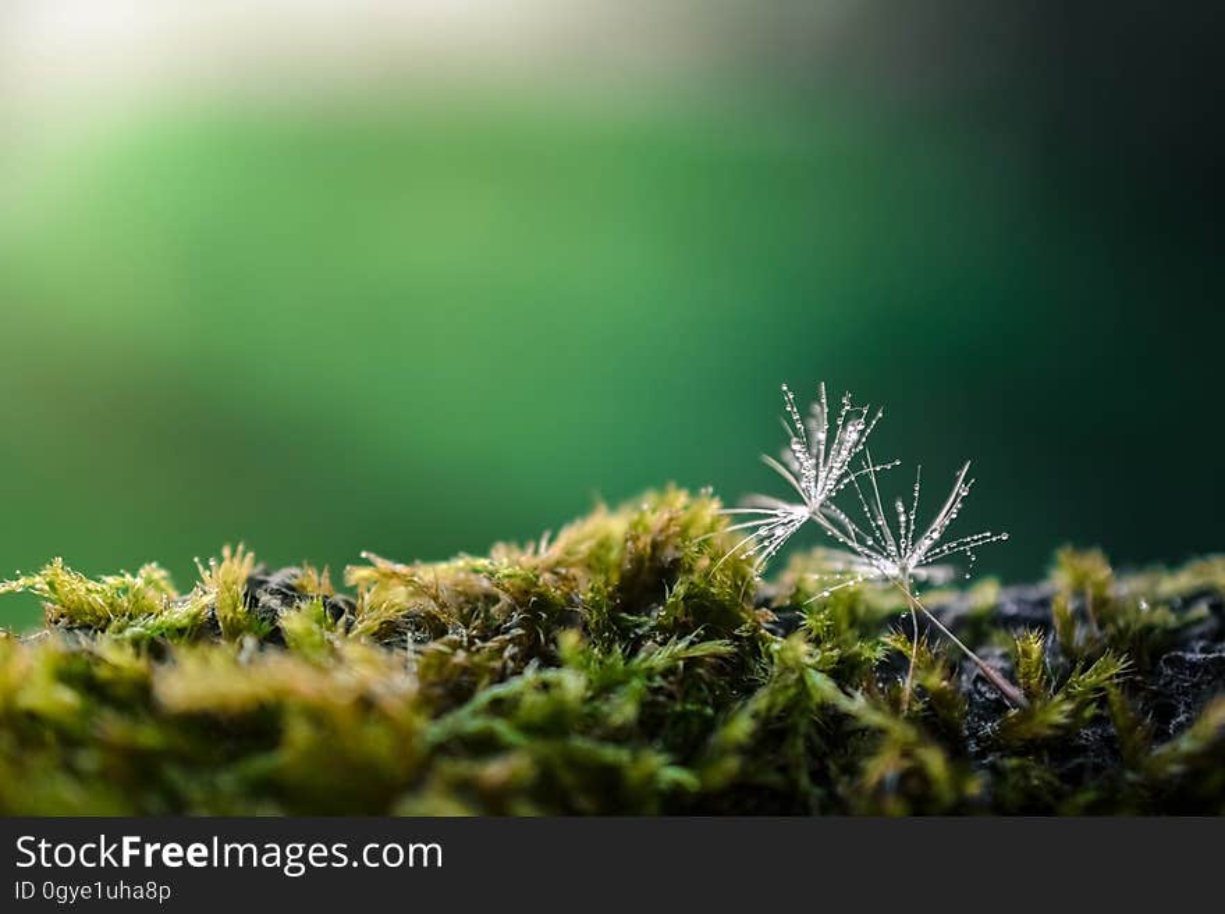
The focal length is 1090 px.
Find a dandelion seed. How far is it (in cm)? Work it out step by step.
Pixel: (863, 537)
Edges: (783, 423), (1025, 701)
Size in the image = √((1025 − 783)² + (701 − 423)²) = 369 px
Physical size ≈ 1.8 cm
Depth = focal length × physical size ÷ size in the image = 1090 × 1.8 ÷ 369 = 5.3 cm
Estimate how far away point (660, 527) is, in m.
0.053
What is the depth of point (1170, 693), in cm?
5.1
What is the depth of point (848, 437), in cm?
5.3
